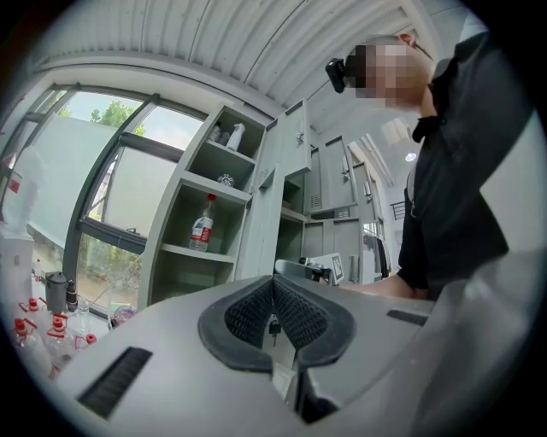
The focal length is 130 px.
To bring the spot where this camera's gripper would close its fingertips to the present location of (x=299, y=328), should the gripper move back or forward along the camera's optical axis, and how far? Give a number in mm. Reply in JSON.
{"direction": "back", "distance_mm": 39}

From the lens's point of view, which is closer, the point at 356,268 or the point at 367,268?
the point at 356,268

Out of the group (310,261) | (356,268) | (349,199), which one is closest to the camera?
(310,261)

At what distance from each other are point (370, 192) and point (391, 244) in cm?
551.8

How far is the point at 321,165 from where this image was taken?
64.0 cm

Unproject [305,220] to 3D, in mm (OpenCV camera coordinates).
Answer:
(160, 22, 614)

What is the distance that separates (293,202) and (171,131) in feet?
4.883

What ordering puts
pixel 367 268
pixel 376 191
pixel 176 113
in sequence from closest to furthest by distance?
pixel 367 268 → pixel 176 113 → pixel 376 191

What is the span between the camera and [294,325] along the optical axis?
76 mm

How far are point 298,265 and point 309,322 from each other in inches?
5.94

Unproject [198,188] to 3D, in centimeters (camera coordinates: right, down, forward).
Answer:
(-25.2, -9.5, 40.0)

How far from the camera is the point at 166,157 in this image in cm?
94.0

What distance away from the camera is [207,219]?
1.470 feet

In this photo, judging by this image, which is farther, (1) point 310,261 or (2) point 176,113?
(2) point 176,113

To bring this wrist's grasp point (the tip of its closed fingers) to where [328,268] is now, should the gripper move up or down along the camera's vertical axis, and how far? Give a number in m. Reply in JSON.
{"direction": "down", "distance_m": 0.054}

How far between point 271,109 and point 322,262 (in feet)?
5.518

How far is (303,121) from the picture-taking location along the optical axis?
15.34 inches

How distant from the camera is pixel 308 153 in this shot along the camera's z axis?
0.327 metres

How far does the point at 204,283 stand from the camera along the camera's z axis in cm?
64.7

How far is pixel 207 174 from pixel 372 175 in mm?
6321

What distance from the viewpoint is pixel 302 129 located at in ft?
1.259

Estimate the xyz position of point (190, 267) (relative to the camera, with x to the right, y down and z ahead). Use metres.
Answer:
(-0.464, 0.291, 0.626)

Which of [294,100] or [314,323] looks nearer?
[314,323]

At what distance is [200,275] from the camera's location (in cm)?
64.6

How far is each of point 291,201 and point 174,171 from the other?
0.581 m

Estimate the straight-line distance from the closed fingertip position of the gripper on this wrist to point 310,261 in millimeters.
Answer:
202

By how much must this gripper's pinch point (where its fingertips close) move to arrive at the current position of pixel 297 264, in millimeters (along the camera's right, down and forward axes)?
(34, 30, 102)
